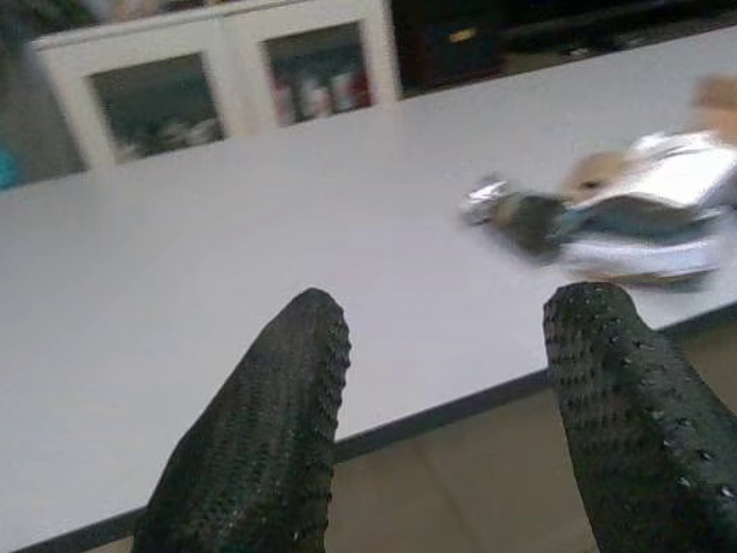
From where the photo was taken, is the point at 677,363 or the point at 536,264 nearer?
the point at 677,363

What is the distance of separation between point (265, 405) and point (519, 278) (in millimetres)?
355

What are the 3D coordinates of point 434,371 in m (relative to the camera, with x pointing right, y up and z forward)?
(0.039, -0.055, 0.336)

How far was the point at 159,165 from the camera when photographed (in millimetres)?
884

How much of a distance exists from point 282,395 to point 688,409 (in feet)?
0.153

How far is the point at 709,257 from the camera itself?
0.383m

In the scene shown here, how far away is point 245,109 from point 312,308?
46.83 inches

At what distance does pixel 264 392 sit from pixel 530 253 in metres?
0.375

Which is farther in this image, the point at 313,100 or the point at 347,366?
the point at 313,100

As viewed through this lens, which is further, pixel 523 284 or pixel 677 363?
pixel 523 284

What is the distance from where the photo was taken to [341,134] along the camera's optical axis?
0.855 metres

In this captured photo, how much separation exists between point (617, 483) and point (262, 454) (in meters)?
0.045

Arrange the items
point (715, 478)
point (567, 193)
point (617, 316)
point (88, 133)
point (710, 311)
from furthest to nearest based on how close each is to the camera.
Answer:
point (88, 133) → point (567, 193) → point (710, 311) → point (617, 316) → point (715, 478)

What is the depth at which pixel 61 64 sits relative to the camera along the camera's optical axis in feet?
3.424

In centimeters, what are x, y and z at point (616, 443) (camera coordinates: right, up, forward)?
(3.2, -2.1, 7.2)

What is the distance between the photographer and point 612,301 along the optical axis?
0.084 meters

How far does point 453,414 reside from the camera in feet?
1.050

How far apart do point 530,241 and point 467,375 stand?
0.139 metres

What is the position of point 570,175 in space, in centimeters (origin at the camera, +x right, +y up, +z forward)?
(19.3, 9.7, 53.7)

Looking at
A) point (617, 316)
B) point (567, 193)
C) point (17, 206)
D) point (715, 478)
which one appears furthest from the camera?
point (17, 206)

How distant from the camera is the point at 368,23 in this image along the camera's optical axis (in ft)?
3.946

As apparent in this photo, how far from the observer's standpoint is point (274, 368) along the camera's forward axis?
0.245ft

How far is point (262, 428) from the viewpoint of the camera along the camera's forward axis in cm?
6.6
